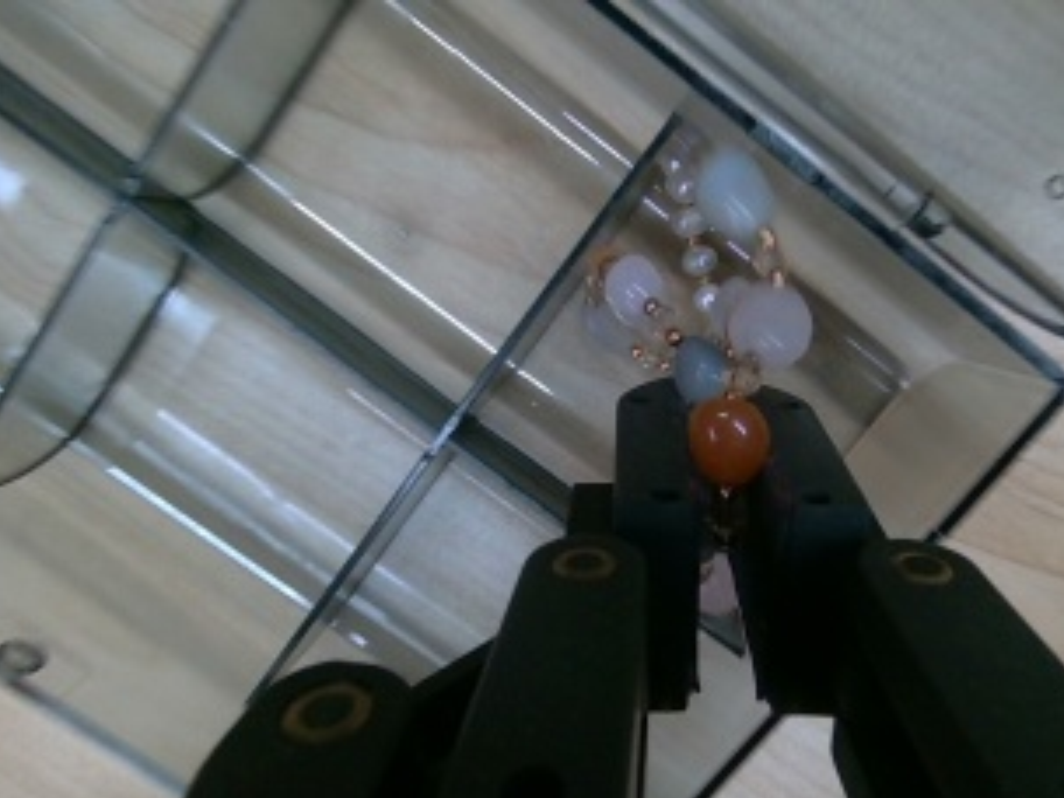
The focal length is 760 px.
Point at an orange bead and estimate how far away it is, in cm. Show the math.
Location: (726, 421)
Opposite edges: (729, 397), (729, 484)
Span in the image = 484 - 397 = 87 px
True span: about 1.1 cm
Distance from the camera = focal length * true span / span in the image = 760 * 1.1 / 87 = 9.6 cm
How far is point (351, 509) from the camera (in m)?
0.147
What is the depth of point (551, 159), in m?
0.134
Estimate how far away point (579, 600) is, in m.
0.067
